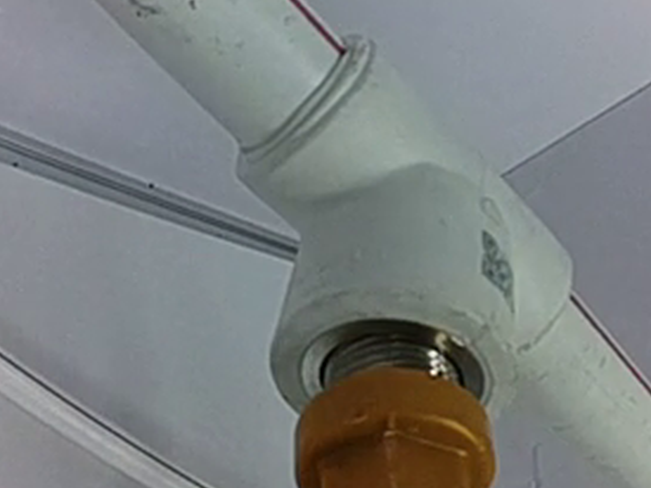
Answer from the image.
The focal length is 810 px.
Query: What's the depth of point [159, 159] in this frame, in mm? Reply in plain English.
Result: Somewhere near 698 millimetres.
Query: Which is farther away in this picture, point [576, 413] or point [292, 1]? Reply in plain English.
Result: Point [576, 413] lies farther out.
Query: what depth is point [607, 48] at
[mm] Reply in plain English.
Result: Estimated at 705 millimetres.
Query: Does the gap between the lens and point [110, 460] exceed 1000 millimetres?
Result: nope
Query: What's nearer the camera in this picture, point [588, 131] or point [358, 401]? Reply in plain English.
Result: Point [358, 401] is nearer.
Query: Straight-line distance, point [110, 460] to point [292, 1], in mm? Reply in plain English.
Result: Just about 470 millimetres.
